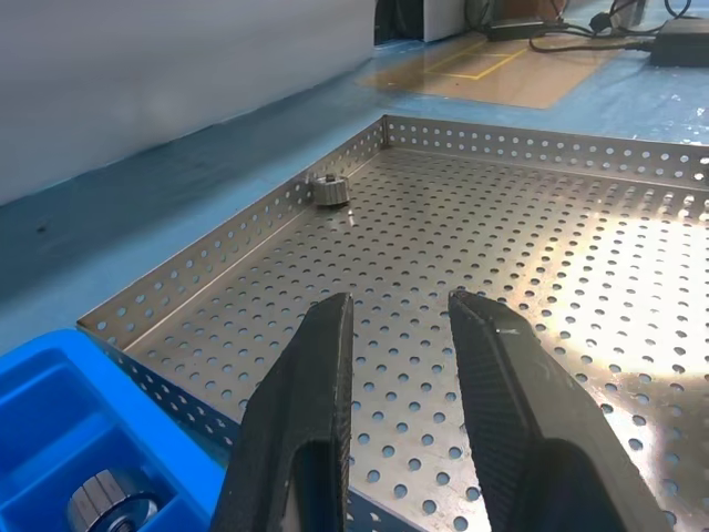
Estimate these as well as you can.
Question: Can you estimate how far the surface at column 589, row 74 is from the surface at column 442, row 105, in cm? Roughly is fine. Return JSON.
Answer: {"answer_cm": 25}

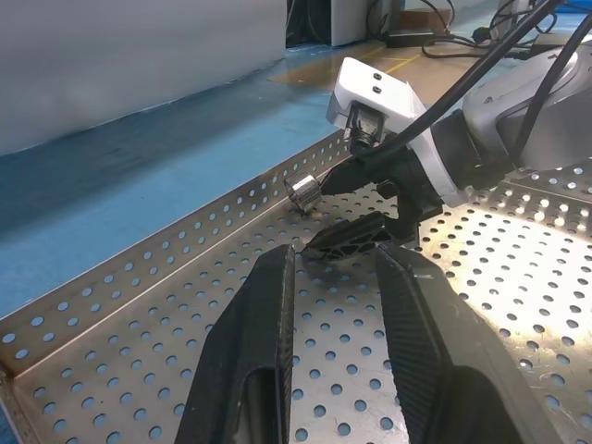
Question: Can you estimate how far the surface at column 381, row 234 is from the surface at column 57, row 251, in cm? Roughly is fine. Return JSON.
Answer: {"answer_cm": 26}

